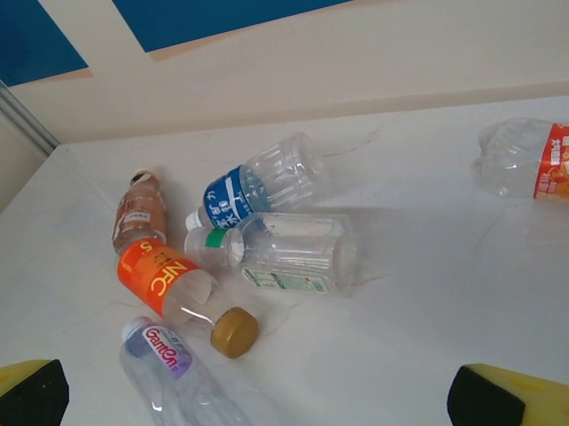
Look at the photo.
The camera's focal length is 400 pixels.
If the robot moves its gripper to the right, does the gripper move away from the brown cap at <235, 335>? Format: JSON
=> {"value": true}
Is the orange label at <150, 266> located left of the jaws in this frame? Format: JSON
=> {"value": true}
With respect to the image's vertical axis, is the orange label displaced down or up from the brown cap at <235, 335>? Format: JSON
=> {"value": "up"}
